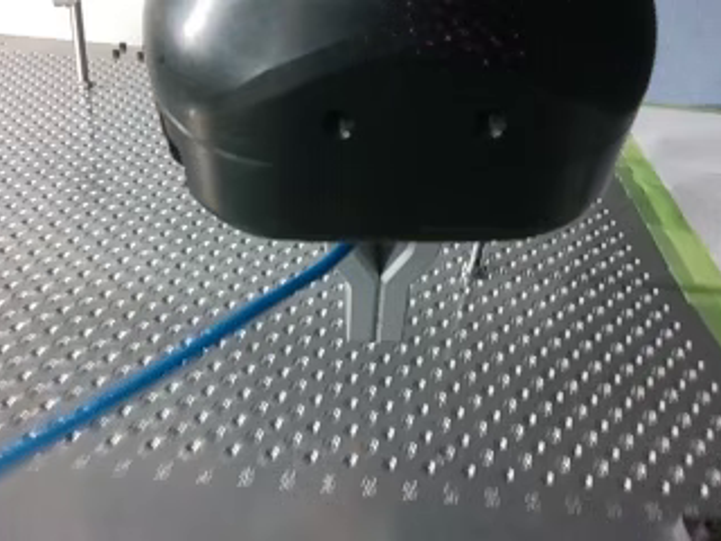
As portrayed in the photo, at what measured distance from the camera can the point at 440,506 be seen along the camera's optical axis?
327mm

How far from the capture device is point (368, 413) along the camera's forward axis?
0.372 metres

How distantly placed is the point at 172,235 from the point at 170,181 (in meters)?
0.089

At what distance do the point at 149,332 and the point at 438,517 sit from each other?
20.1 centimetres

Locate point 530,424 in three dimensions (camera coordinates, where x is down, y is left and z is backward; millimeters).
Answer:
(85, -93, -381)

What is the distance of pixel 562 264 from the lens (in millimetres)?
528

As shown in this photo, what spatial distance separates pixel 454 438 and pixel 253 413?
0.108m

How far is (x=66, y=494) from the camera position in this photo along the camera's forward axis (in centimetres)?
30.6

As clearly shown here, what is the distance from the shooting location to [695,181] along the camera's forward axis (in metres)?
0.698

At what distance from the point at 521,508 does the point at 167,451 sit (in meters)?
0.175

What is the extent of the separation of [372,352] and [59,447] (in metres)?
0.182

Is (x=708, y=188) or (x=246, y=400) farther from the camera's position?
(x=708, y=188)

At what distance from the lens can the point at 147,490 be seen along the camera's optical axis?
12.32 inches

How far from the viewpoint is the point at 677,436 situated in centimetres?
38.6

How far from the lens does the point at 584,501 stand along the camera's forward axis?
340mm

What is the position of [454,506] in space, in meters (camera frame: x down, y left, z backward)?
(0.113, -0.045, -0.328)

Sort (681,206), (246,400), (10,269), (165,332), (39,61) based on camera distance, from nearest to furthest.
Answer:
1. (246,400)
2. (165,332)
3. (10,269)
4. (681,206)
5. (39,61)

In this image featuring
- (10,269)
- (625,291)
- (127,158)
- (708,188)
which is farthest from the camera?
(708,188)

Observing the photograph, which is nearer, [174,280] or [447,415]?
[447,415]

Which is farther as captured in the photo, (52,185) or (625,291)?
(52,185)

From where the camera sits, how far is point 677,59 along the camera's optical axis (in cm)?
98.2

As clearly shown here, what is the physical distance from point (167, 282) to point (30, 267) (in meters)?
0.093

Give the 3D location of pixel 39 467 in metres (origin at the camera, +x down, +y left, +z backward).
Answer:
(0.093, 0.152, -0.316)
